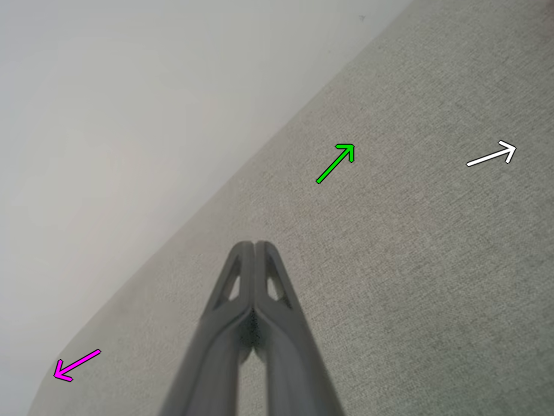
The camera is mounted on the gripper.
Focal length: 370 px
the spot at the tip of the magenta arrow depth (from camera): 557 mm
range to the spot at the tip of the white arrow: 187 mm
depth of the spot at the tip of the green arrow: 282 mm
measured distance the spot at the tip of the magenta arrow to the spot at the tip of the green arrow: 573 mm
